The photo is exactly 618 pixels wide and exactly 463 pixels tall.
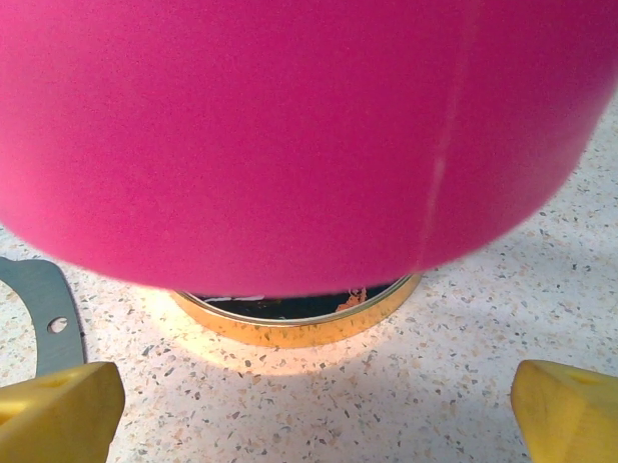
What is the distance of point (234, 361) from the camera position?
0.174 metres

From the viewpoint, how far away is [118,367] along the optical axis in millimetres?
174

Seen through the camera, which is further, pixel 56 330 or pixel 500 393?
pixel 56 330

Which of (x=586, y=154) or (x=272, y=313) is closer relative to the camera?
(x=272, y=313)

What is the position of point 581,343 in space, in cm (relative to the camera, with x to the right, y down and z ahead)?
(12.3, 5.1, 17.5)

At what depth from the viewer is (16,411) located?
0.232 ft

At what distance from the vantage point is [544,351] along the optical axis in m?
0.173

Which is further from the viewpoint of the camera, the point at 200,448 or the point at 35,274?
the point at 35,274

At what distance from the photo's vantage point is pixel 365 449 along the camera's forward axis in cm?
14.8

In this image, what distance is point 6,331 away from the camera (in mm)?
188

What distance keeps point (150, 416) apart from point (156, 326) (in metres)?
0.042

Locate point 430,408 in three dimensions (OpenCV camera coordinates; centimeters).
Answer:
(4.9, 7.2, 15.8)

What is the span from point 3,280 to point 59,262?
0.093ft

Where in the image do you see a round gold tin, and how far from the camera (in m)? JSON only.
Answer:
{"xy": [298, 318], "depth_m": 0.165}

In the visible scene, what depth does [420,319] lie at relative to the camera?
18.6 cm

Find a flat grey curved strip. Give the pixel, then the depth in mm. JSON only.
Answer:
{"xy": [43, 303], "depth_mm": 198}

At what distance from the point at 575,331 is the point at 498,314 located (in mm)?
34

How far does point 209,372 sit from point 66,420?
0.325 feet

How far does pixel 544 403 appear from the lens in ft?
0.267

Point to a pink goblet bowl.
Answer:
[289, 123]
